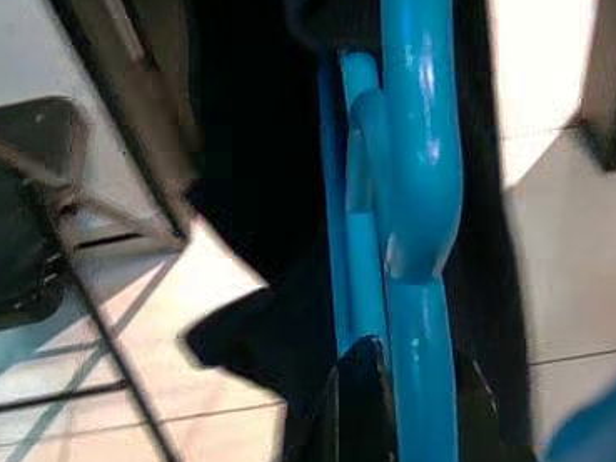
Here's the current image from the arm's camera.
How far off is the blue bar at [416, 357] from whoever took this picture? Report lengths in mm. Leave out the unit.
66

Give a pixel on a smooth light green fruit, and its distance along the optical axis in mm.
not found

